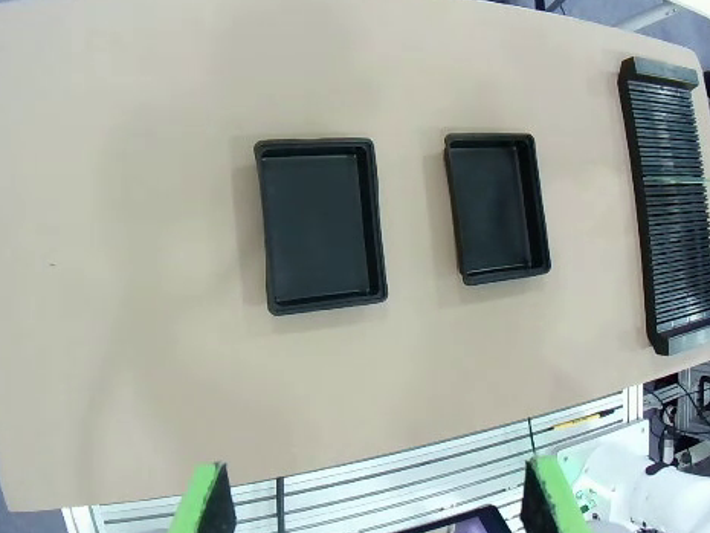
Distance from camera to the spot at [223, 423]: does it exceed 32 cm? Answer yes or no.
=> Yes
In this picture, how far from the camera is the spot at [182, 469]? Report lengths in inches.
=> The spot at [182, 469] sits about 22.7 in away.
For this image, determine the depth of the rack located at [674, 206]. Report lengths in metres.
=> About 0.802 m from the camera.
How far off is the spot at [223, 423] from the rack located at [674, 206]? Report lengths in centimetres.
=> approx 76.3 cm
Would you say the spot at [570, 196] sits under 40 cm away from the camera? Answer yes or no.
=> No
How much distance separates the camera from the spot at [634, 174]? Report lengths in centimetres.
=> The spot at [634, 174] sits about 79.3 cm away.
